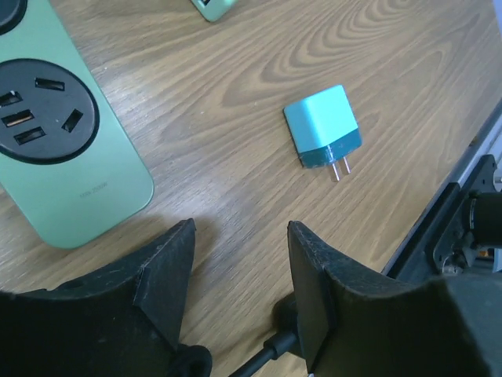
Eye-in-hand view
how much to nudge the hand left or right for the plug seen at (321,119)
Round it. Tell me briefly.
Answer:
0.05m to the right.
How far is the plug seen at (321,119) beyond where the jaws currently end, along the gripper axis? Round it. Tell me briefly.
Answer:
Approx. 0.07m.
